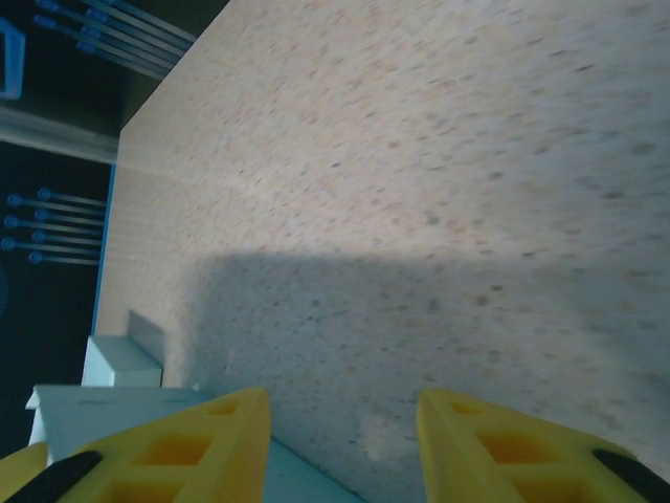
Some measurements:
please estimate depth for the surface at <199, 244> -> about 343 mm
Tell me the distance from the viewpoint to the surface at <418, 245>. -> about 160 mm
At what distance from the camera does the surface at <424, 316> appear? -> about 153 mm
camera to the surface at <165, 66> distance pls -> about 476 mm
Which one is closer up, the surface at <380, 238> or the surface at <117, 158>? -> the surface at <380, 238>
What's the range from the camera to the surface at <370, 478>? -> about 165 mm
